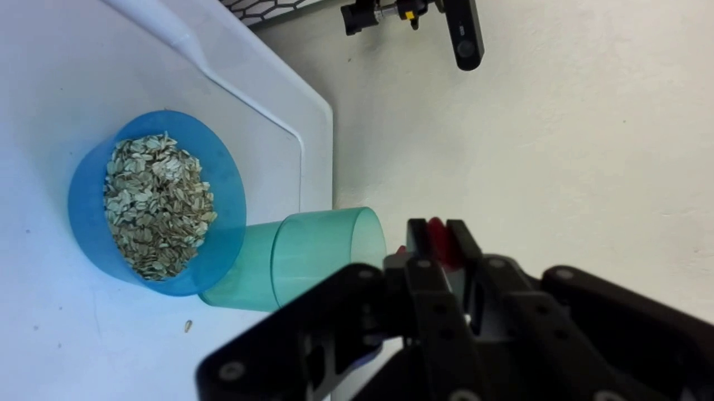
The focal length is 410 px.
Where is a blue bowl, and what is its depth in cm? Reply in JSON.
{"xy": [207, 268], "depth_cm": 29.3}
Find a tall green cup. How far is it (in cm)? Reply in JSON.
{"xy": [298, 248], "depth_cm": 28.0}
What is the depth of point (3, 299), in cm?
20.5
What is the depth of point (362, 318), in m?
0.12
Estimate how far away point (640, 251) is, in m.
0.50
